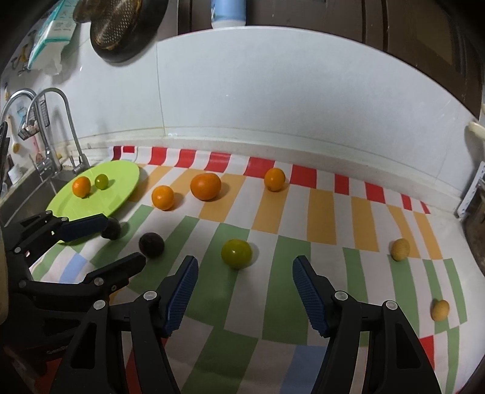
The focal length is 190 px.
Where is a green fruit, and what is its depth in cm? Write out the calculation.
Position in the image: (236, 254)
Endpoints: (221, 251), (253, 257)
Apparent size = sqrt((253 - 221)^2 + (257 - 251)^2) = 33 px
Physical size: about 3.1 cm
Depth = focal length * physical size / apparent size = 190 * 3.1 / 33 = 17.8 cm
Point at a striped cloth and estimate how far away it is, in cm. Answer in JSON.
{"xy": [302, 218], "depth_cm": 23.0}
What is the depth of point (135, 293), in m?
0.146
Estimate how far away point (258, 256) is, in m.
0.187
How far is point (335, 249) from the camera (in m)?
0.193
